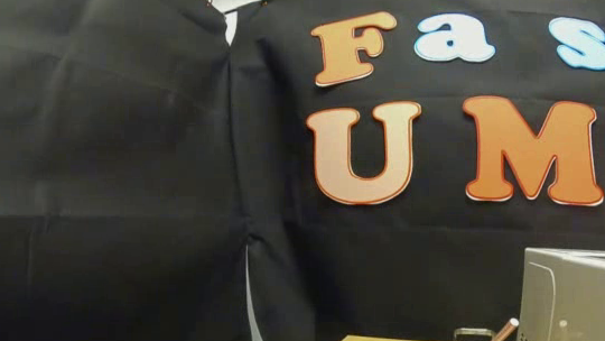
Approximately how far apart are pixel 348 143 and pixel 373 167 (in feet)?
0.357

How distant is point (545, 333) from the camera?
358mm

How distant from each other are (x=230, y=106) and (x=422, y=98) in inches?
24.43

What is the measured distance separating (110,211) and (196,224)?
0.265m

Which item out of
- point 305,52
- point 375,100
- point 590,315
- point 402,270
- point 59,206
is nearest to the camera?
point 590,315

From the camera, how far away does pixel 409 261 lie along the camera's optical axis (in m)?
0.871

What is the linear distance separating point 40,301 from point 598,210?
1265 mm

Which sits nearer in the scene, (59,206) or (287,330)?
(59,206)

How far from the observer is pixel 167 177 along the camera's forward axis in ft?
2.803

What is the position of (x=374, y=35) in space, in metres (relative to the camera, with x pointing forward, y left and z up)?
(1.097, -0.216, 0.518)

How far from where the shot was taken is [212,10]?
1272 mm

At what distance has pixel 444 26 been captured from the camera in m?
1.015

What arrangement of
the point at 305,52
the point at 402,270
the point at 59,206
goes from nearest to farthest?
the point at 59,206 → the point at 402,270 → the point at 305,52

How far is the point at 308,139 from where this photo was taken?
1076mm

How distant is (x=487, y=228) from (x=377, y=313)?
40.0cm

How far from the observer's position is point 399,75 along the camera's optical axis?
1.011m

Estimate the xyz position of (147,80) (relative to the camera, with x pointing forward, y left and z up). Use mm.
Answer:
(875, 406, 296)

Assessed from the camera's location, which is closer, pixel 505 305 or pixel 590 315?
pixel 590 315

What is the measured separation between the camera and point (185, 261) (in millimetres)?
819

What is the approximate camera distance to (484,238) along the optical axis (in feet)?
2.659

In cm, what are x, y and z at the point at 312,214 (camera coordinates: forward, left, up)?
(102.0, -2.7, -14.3)

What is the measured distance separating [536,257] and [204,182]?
82.2 cm

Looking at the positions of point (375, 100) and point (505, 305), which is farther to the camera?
point (375, 100)
